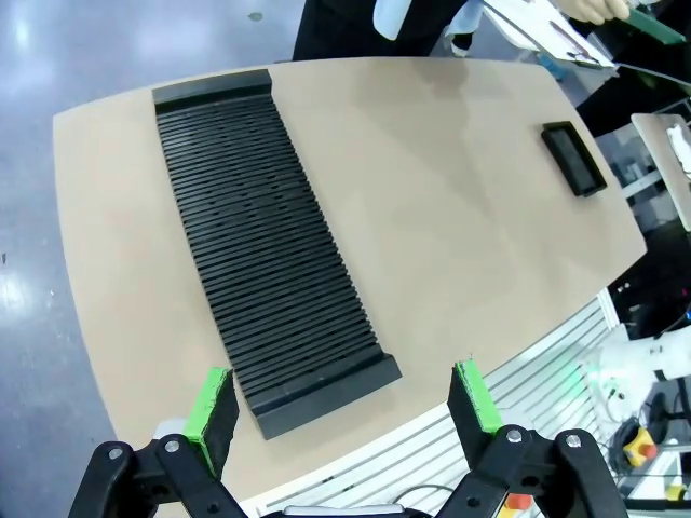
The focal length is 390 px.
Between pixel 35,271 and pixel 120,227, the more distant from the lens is pixel 35,271.
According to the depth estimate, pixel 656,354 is six hundred seventy-six millimetres from the camera.
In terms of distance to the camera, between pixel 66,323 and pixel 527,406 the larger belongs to pixel 66,323.
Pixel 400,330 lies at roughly five hundred twenty-five millimetres from the camera.
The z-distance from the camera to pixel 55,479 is nine hundred thirty-five millimetres.
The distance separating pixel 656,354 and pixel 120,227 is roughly one thousand fifty-eight millimetres.
